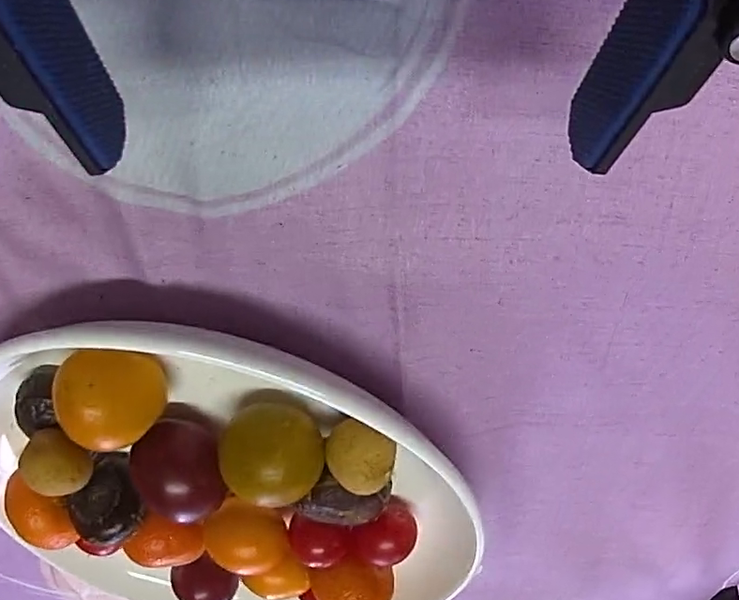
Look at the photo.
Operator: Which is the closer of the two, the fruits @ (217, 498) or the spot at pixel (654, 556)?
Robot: fruits @ (217, 498)
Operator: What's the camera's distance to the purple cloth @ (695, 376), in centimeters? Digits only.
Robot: 20.4
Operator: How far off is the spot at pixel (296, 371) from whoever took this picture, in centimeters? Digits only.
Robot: 16.6
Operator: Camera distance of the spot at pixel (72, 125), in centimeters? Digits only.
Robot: 9.0
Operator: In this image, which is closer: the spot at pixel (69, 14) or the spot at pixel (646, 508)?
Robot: spot at pixel (69, 14)
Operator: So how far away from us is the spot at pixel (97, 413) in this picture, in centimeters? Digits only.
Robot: 17.1
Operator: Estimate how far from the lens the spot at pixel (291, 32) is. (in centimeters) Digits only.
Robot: 13.8
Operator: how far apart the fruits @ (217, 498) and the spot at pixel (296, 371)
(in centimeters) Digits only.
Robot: 7.5
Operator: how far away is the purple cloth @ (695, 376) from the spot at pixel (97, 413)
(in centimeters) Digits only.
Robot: 22.3
